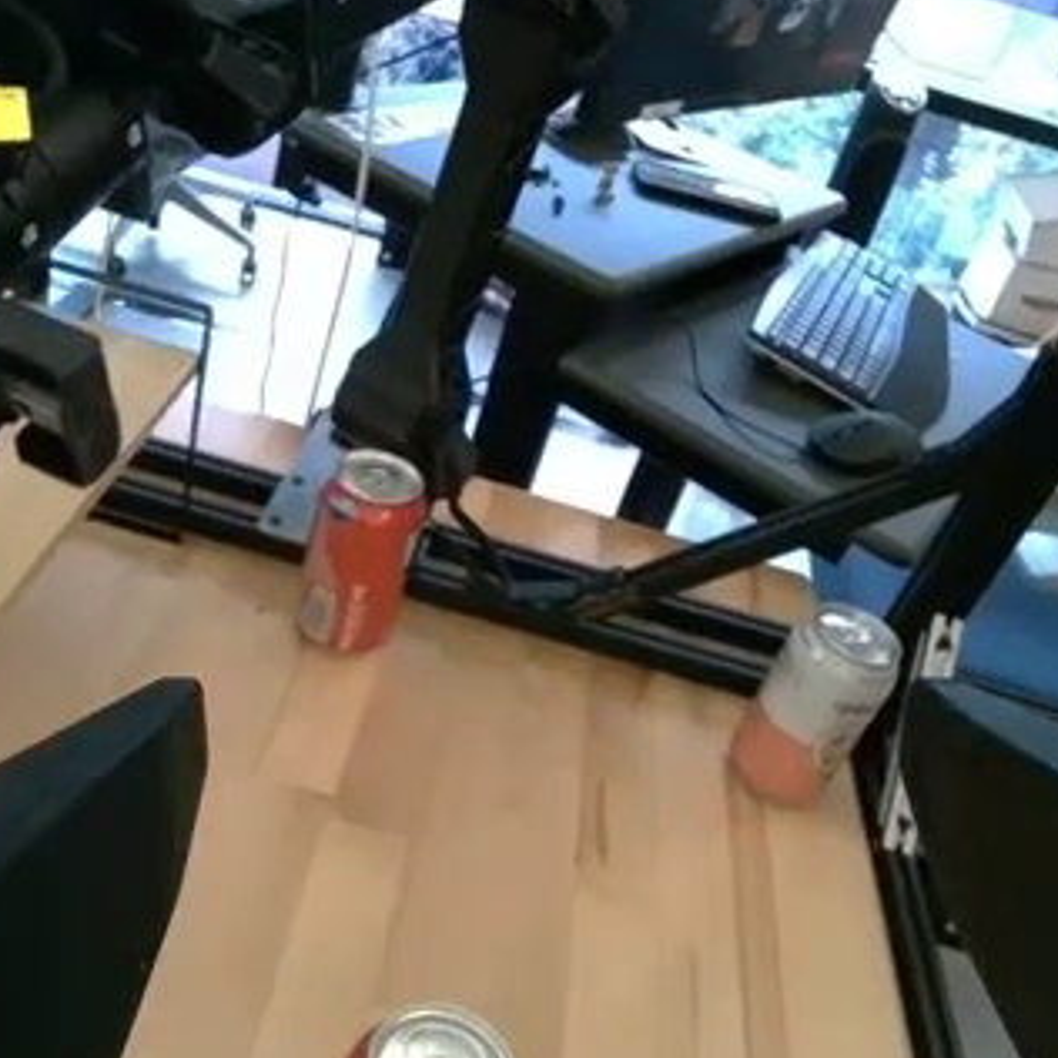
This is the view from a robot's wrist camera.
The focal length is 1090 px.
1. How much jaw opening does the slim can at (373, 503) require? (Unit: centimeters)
5.8 cm
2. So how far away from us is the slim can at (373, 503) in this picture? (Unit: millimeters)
634 mm
